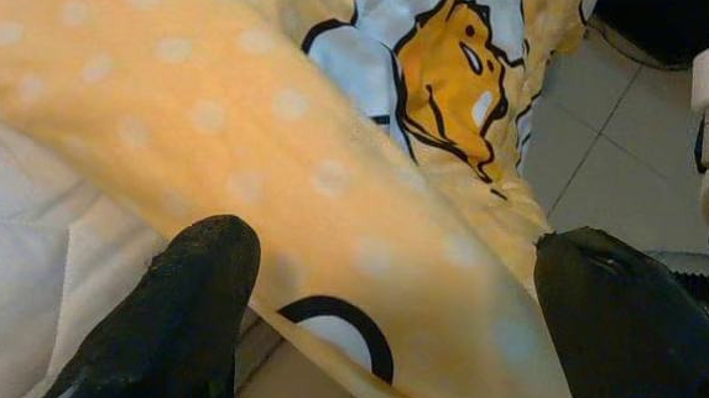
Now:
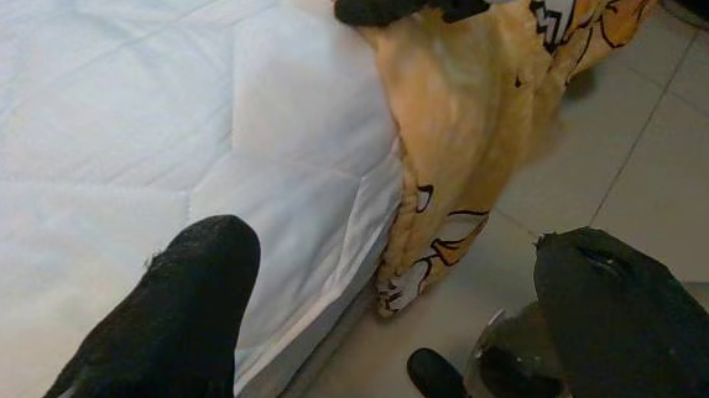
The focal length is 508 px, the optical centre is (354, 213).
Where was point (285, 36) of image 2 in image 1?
out of view
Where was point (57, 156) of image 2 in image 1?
out of view
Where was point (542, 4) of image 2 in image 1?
hidden
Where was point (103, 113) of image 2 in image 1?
out of view
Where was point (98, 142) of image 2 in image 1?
out of view
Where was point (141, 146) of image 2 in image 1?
out of view
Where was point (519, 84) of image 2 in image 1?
hidden
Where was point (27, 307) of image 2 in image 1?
out of view
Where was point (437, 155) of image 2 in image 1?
hidden
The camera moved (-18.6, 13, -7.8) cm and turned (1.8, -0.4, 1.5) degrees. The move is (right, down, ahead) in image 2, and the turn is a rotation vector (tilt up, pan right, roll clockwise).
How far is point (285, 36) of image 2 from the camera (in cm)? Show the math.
Match in image 1: out of view, so can't triangulate
Depth ~ 30.4 cm
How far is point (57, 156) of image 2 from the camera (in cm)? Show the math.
Match in image 1: out of view, so can't triangulate
Depth ~ 24.9 cm
